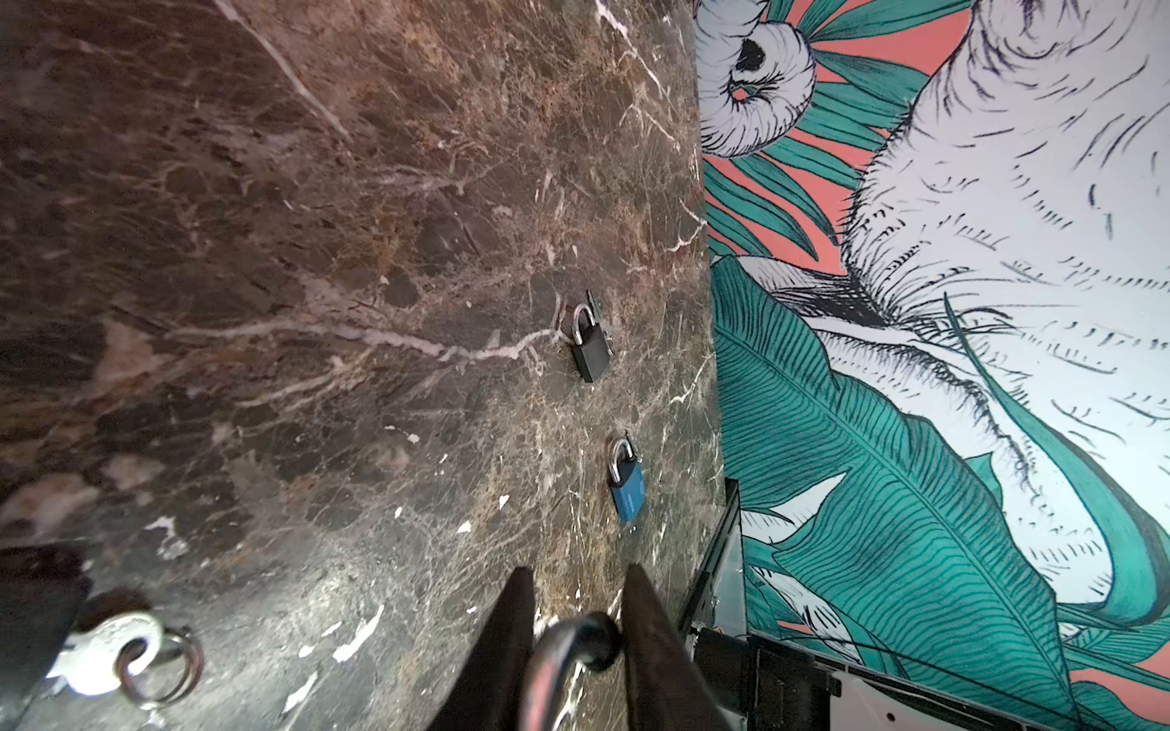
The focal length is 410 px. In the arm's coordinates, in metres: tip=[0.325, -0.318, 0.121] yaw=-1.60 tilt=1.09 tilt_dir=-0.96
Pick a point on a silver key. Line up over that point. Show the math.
Silver key: pixel (87, 658)
Spot straight below the gripper: (327, 517)
Error right in the picture ≈ -0.058 m
Error up in the picture ≈ -0.018 m
Picture right, in the arm's axes = (cos(yaw), sin(yaw)) = (cos(-1.60), sin(-1.60)) = (-0.029, -1.000)
Picture up, in the arm's axes = (-sin(yaw), cos(yaw)) = (1.000, -0.029)
Move = error right × picture right + error up × picture up = -0.058 × (-0.029, -1.000) + (-0.018) × (1.000, -0.029) = (-0.016, 0.059) m
Goal = tip + move = (0.325, -0.318) + (-0.016, 0.059) = (0.309, -0.259) m
Distance to move = √((-0.016)² + 0.059²) = 0.061 m
Lined up before moving (within 0.02 m)? 0.061 ≥ 0.02, so no
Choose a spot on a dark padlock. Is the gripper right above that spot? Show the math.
Dark padlock: pixel (591, 346)
Spot straight below the gripper: (327, 517)
Error right in the picture ≈ 0.166 m
Error up in the picture ≈ 0.073 m
Picture right, in the arm's axes = (cos(yaw), sin(yaw)) = (cos(-1.60), sin(-1.60)) = (-0.029, -1.000)
Picture up, in the arm's axes = (-sin(yaw), cos(yaw)) = (1.000, -0.029)
Move = error right × picture right + error up × picture up = 0.166 × (-0.029, -1.000) + 0.073 × (1.000, -0.029) = (0.068, -0.168) m
Goal = tip + move = (0.325, -0.318) + (0.068, -0.168) = (0.393, -0.486) m
Distance to move = √(0.068² + (-0.168)²) = 0.181 m
Lined up (within 0.02 m)? 0.181 ≥ 0.02, so no
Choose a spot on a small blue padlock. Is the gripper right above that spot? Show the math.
Small blue padlock: pixel (627, 483)
Spot straight below the gripper: (327, 517)
Error right in the picture ≈ 0.227 m
Error up in the picture ≈ -0.025 m, after correcting for the viewing angle (in raw pixels, the point is above the landing spot)
Picture right, in the arm's axes = (cos(yaw), sin(yaw)) = (cos(-1.60), sin(-1.60)) = (-0.029, -1.000)
Picture up, in the arm's axes = (-sin(yaw), cos(yaw)) = (1.000, -0.029)
Move = error right × picture right + error up × picture up = 0.227 × (-0.029, -1.000) + (-0.025) × (1.000, -0.029) = (-0.032, -0.226) m
Goal = tip + move = (0.325, -0.318) + (-0.032, -0.226) = (0.293, -0.544) m
Distance to move = √((-0.032)² + (-0.226)²) = 0.228 m
Lined up (within 0.02 m)? 0.228 ≥ 0.02, so no
